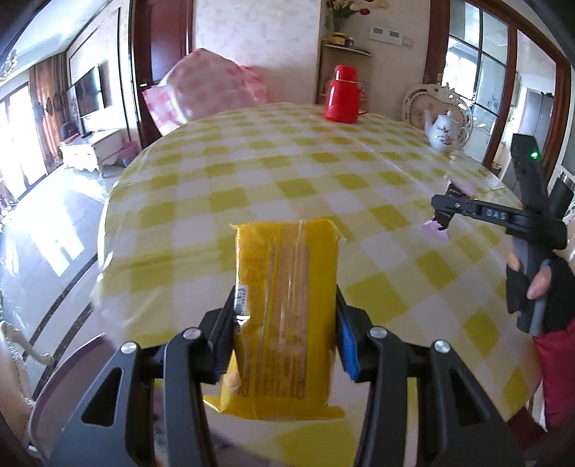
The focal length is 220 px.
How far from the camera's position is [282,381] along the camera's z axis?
3.13 inches

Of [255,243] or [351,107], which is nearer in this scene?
[255,243]

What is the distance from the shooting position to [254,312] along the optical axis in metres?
0.092

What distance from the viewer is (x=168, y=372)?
52mm

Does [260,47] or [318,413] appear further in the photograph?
[260,47]

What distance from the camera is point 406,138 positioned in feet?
2.305

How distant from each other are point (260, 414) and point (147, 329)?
15.7 cm

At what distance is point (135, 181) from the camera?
37.3cm

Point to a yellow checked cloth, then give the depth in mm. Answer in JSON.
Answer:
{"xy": [251, 171], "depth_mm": 401}

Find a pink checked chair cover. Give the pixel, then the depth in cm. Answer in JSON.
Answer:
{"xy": [204, 92], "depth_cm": 98.7}

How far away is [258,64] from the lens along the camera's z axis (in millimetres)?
1178

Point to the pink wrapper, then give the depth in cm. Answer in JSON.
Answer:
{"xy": [436, 229], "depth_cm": 22.5}

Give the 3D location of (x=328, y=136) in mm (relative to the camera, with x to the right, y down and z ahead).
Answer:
(120, -282, 599)

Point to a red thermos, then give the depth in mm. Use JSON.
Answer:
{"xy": [341, 95], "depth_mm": 690}

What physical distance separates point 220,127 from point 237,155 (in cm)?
26.8

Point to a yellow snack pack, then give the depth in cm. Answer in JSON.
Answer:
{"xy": [287, 258], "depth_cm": 10.4}

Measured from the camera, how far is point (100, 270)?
212 millimetres

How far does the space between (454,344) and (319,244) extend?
0.681 feet

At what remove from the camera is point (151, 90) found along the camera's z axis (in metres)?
0.828

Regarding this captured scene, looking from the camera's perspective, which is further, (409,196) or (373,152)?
(373,152)

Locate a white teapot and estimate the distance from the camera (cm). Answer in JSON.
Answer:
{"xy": [444, 132], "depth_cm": 60.6}

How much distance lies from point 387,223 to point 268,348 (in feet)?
0.922

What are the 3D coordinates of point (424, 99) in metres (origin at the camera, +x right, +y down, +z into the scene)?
(0.962, -0.943, 1.131)
